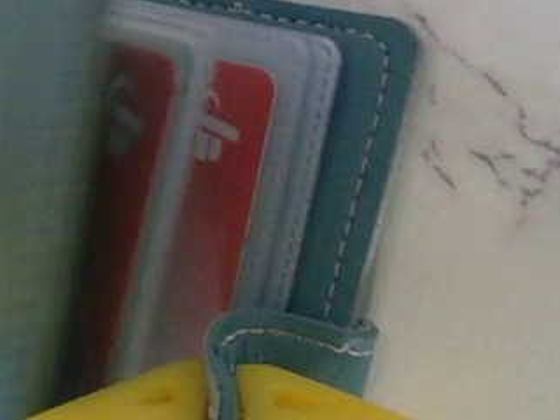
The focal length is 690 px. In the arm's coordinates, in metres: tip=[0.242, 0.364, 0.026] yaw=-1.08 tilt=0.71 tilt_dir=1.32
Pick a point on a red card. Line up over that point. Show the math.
Red card: at (209, 247)
Where the gripper would land: (276, 370)
Error right in the picture ~ -0.007 m
Error up in the picture ~ 0.019 m
Picture right, in the arm's axes = (cos(yaw), sin(yaw)) = (cos(-1.08), sin(-1.08)) = (0.471, -0.882)
Picture up, in the arm's axes = (-sin(yaw), cos(yaw)) = (0.882, 0.471)
Move = error right * picture right + error up * picture up = -0.007 * (0.471, -0.882) + 0.019 * (0.882, 0.471) = (0.013, 0.015) m
Goal = tip + move = (0.242, 0.364) + (0.013, 0.015) = (0.255, 0.379) m
Length of the move = sqrt(0.013**2 + 0.015**2) = 0.01985 m
Already lined up (within 0.02 m)? 0.01985 < 0.02, so yes
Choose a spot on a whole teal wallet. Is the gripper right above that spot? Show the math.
Whole teal wallet: at (6, 133)
Where the gripper would land: (276, 370)
Error right in the picture ~ -0.032 m
Error up in the picture ~ 0.036 m
Picture right, in the arm's axes = (cos(yaw), sin(yaw)) = (cos(-1.08), sin(-1.08)) = (0.471, -0.882)
Picture up, in the arm's axes = (-sin(yaw), cos(yaw)) = (0.882, 0.471)
Move = error right * picture right + error up * picture up = -0.032 * (0.471, -0.882) + 0.036 * (0.882, 0.471) = (0.017, 0.045) m
Goal = tip + move = (0.242, 0.364) + (0.017, 0.045) = (0.259, 0.409) m
Length of the move = sqrt(0.017**2 + 0.045**2) = 0.048 m
Lined up (within 0.02 m)? 0.048 >= 0.02, so no
